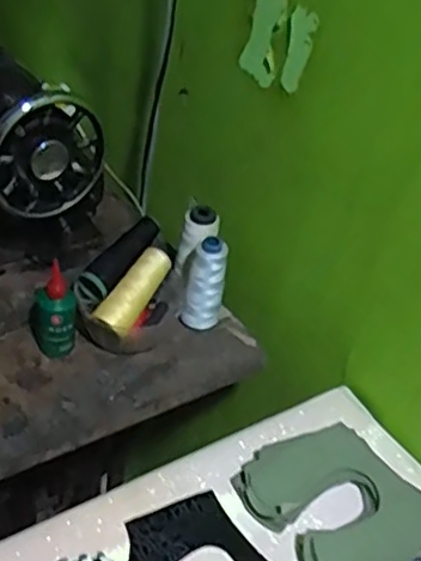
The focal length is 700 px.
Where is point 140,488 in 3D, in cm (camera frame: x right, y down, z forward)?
(-6.4, 19.4, 62.7)

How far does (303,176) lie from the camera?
2.583 feet

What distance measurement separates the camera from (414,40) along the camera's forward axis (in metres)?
0.62

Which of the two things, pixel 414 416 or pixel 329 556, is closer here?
pixel 329 556

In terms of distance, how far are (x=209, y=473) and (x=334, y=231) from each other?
0.28m

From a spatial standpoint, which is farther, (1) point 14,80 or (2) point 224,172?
(2) point 224,172

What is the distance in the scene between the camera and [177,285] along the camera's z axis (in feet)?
2.71

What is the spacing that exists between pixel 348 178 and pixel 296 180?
0.09 m

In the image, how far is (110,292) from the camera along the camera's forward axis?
0.77 meters

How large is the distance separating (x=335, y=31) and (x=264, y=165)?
167mm

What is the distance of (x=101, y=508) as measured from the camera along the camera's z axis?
0.61 m

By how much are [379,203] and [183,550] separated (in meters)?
0.36

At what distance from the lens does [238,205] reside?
0.88 metres

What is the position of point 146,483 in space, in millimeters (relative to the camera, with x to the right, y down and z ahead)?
(-59, 190, 630)

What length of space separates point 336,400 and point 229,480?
0.16m

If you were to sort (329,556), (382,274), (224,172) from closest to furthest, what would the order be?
(329,556) < (382,274) < (224,172)

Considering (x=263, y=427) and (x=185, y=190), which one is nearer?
(x=263, y=427)

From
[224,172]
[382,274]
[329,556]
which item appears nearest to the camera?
[329,556]

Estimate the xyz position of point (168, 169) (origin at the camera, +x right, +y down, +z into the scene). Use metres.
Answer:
(-0.059, -0.142, 0.950)

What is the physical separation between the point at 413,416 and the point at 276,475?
0.17m

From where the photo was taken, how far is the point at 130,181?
3.433 ft

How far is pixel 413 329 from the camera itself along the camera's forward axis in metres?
0.69

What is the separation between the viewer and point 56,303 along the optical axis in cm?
71.3
